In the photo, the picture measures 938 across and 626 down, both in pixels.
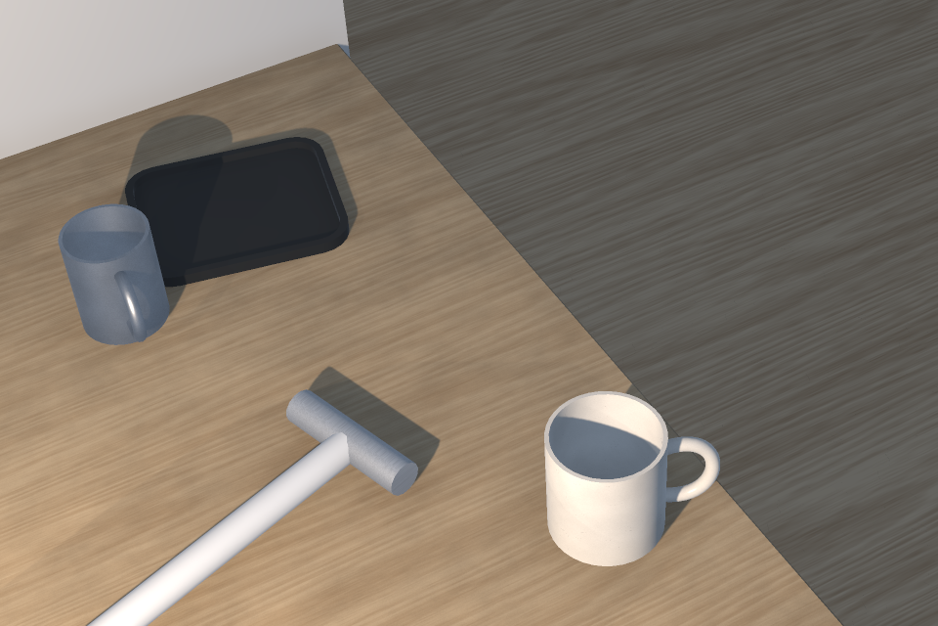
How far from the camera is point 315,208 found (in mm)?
1416

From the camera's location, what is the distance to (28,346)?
4.322 ft

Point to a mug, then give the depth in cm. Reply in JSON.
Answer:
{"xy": [614, 452], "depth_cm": 116.5}

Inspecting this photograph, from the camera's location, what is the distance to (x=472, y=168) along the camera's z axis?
9.123 feet

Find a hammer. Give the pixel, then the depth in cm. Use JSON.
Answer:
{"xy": [269, 506], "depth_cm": 115.3}

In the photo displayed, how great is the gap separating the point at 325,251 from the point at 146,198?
0.585 feet

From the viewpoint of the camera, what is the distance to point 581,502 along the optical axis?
1.089 meters

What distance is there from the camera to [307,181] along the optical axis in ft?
4.737

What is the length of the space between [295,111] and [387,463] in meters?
0.467

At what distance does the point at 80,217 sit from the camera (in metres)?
1.298

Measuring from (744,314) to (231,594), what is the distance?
1489mm

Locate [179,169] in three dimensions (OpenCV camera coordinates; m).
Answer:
(-0.254, -0.125, 1.461)

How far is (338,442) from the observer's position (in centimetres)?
119.0

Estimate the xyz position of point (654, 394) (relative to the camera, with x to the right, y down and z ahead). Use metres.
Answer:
(0.264, 0.116, 2.383)

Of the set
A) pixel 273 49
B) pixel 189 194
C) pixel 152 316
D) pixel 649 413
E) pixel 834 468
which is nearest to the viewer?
pixel 649 413

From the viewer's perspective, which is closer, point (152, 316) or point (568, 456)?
point (568, 456)

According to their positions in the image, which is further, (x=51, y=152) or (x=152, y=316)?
(x=51, y=152)

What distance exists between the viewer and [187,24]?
1507mm

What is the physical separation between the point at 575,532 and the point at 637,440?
0.080 meters
